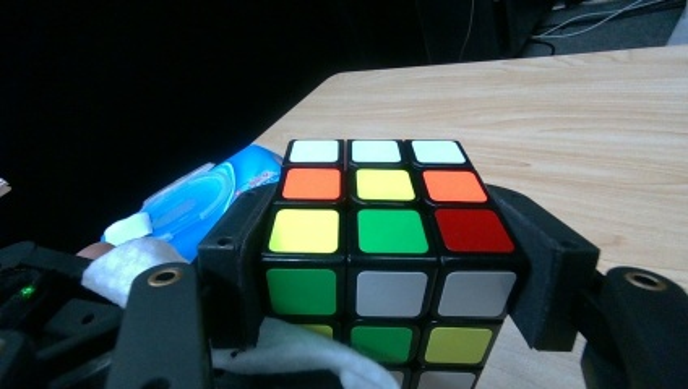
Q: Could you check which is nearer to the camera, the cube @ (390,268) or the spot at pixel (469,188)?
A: Pretty sure it's the cube @ (390,268).
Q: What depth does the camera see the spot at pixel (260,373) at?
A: 7.9 cm.
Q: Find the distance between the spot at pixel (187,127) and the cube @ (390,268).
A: I'd say 99.3 cm.
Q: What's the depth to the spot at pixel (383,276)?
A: The camera is 7.5 cm from the spot at pixel (383,276).
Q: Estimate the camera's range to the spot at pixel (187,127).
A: 94.7 cm from the camera.
